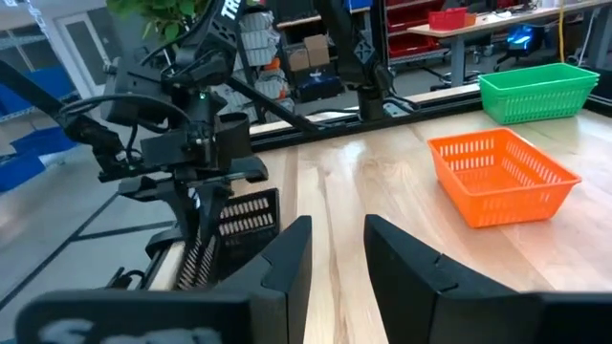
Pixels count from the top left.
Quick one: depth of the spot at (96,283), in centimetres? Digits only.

170.3

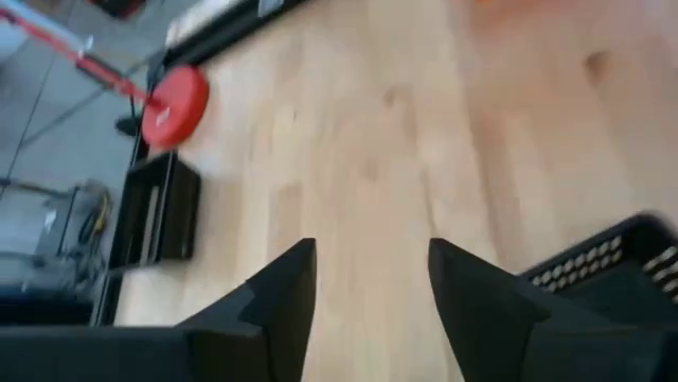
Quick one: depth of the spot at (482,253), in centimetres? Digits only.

26.7

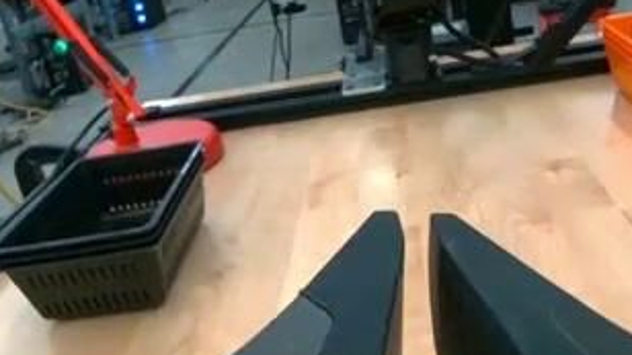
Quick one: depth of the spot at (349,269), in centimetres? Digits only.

8.4

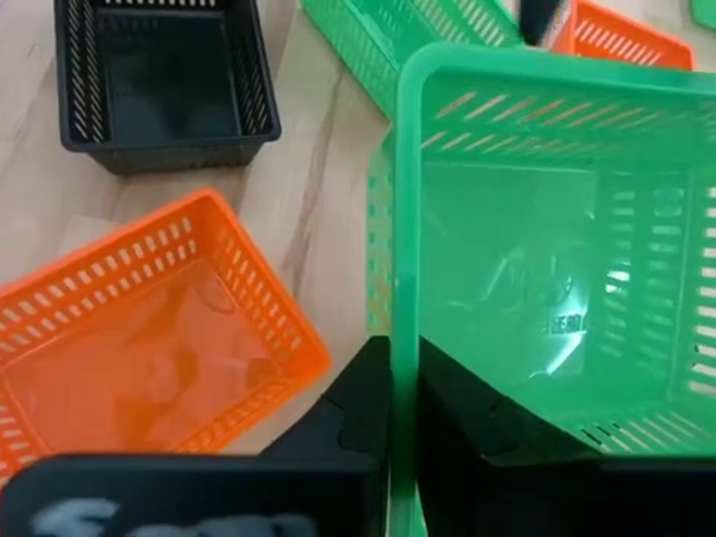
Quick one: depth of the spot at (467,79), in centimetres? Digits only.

9.1

